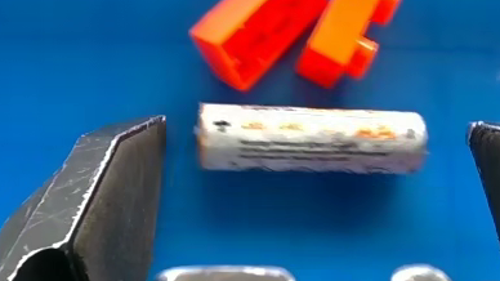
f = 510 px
1. open gripper how much for the single grey battery? Answer in a sentence.
Width-wise, the single grey battery comes in at 0.6 inches.
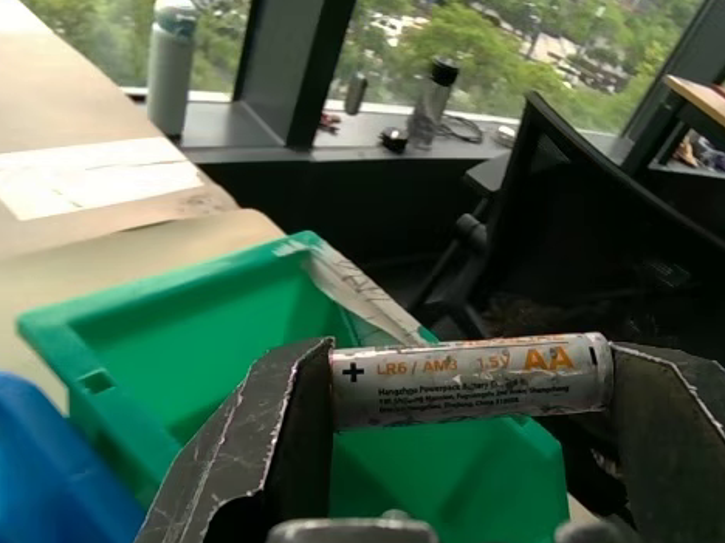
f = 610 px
2. open gripper how much for the AA battery? Answer in a sentence.
Width-wise, the AA battery comes in at 0.5 inches.
